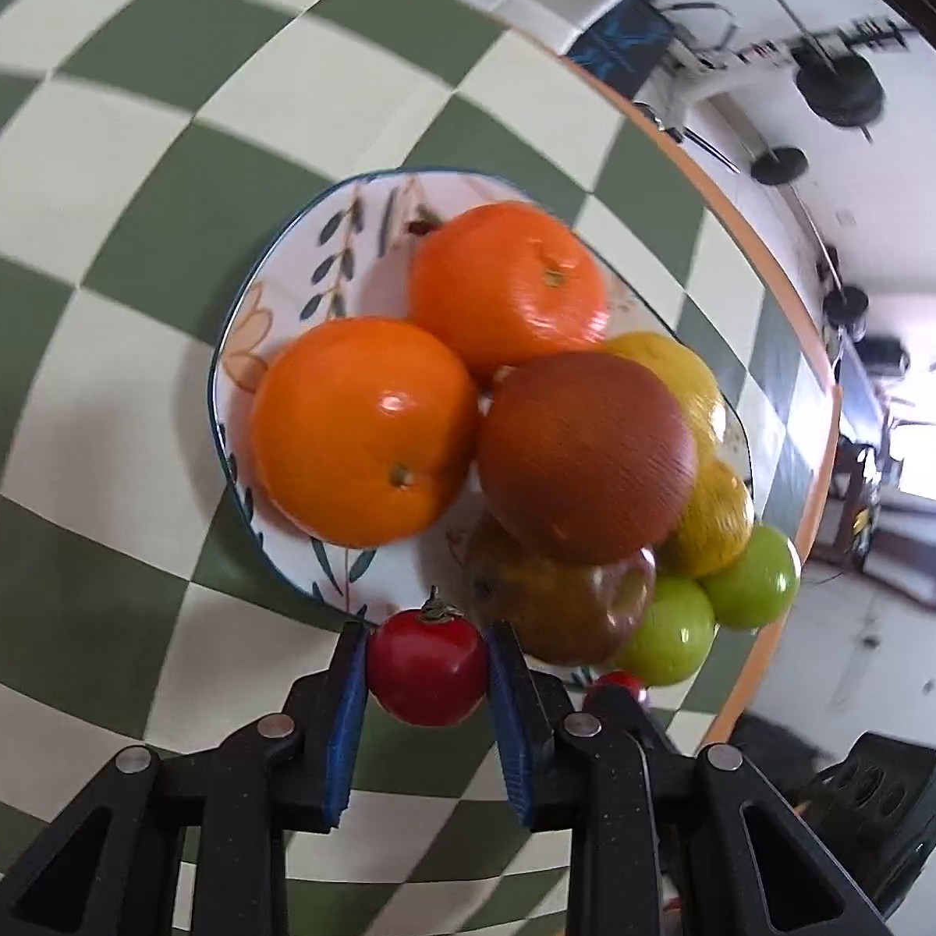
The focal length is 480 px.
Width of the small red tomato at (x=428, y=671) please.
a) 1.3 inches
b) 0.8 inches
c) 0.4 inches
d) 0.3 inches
a
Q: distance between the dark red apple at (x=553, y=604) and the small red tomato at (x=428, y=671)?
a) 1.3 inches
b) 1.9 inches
b
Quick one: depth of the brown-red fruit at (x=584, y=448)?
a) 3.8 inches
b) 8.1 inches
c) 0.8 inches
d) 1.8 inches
a
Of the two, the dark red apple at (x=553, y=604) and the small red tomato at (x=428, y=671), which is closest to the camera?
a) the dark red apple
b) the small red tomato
b
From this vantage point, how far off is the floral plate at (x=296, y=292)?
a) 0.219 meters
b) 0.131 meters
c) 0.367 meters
b
